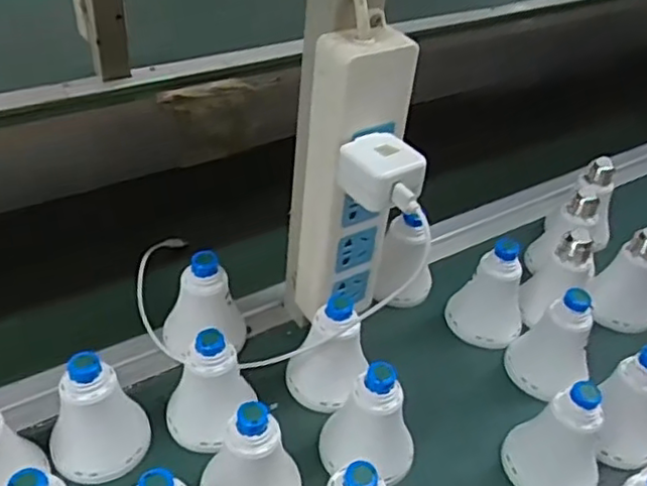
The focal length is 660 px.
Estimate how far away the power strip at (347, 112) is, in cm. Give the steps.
Endpoints: (347, 29), (311, 317)
Real span ≈ 19.6 cm
Apparent span = √((347 - 311)² + (317 - 29)²) = 290 px
Distance = focal length · real span / apparent span = 660 · 19.6 / 290 = 44.6 cm
